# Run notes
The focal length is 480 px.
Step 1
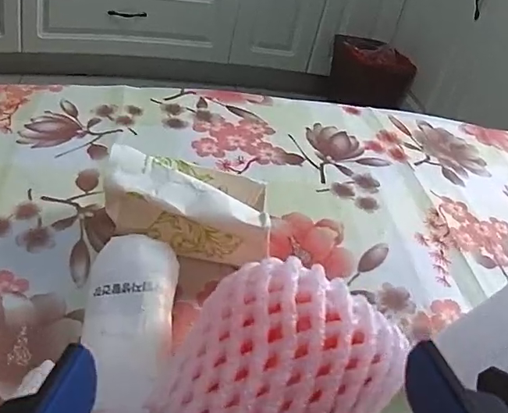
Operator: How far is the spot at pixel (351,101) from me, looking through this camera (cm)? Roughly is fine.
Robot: 158 cm
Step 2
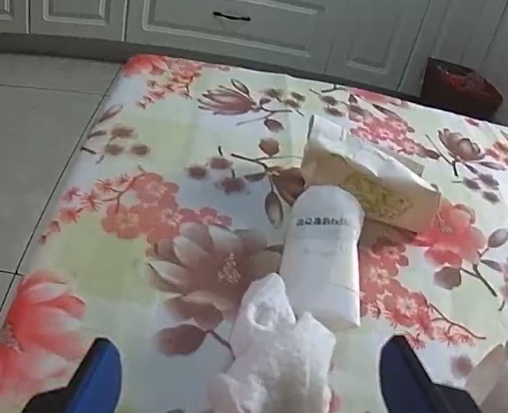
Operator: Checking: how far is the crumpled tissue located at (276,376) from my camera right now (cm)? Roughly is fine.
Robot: 17 cm
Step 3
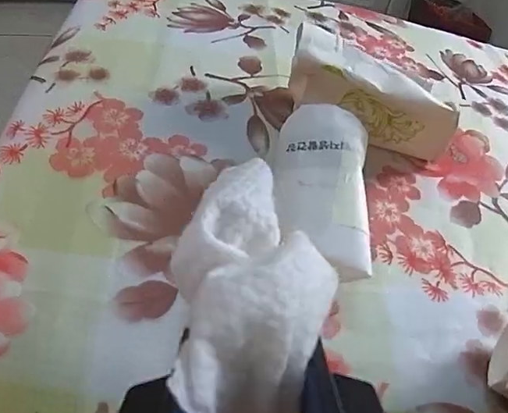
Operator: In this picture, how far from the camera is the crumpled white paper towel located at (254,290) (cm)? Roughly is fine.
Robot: 11 cm
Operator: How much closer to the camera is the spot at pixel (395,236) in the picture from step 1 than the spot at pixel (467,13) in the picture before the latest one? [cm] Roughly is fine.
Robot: 122 cm
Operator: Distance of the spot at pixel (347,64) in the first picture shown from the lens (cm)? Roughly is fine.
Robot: 154 cm
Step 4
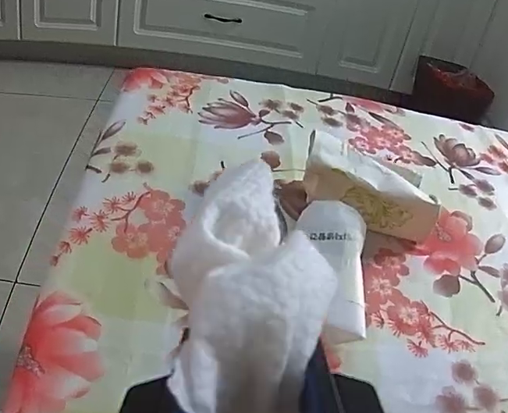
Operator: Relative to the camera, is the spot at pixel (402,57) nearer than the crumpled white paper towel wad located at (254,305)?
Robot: No
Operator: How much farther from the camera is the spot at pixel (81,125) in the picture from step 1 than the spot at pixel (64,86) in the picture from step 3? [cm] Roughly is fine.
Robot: 9 cm
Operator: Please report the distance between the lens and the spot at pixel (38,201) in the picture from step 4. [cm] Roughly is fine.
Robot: 115 cm
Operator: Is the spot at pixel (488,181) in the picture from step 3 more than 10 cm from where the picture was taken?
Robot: Yes
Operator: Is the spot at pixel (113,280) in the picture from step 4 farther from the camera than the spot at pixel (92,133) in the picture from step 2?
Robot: No
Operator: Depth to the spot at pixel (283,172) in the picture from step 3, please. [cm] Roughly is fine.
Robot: 21 cm
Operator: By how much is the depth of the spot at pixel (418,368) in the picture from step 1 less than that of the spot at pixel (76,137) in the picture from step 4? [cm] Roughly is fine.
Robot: 127 cm
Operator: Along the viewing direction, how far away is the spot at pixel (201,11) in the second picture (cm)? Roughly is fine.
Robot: 157 cm
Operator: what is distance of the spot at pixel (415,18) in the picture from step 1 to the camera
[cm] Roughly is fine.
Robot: 154 cm
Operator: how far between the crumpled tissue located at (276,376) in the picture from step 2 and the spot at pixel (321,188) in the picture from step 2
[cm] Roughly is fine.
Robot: 14 cm
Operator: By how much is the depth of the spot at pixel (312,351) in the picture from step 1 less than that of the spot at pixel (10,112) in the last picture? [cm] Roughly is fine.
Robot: 127 cm
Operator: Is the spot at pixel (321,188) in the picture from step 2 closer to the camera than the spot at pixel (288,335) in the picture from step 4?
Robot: No
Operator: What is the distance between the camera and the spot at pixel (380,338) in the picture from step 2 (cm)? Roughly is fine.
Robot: 25 cm
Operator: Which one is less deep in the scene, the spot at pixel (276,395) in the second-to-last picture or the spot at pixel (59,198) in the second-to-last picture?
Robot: The spot at pixel (276,395) in the second-to-last picture
